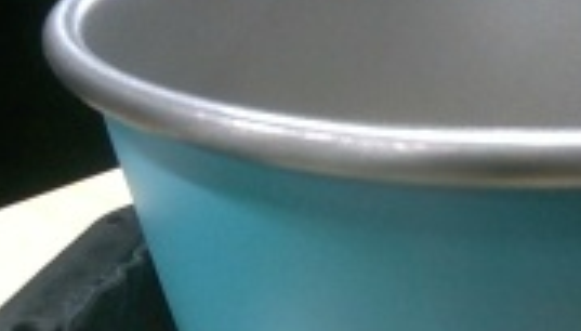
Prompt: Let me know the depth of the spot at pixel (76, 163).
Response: 129.8 centimetres

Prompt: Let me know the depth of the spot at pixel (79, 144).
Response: 129.4 centimetres

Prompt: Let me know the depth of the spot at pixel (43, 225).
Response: 51.6 centimetres

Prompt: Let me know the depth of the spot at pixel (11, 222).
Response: 52.2 centimetres

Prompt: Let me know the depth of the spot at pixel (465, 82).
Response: 12.7 centimetres

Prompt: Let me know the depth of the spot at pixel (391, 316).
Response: 5.0 centimetres

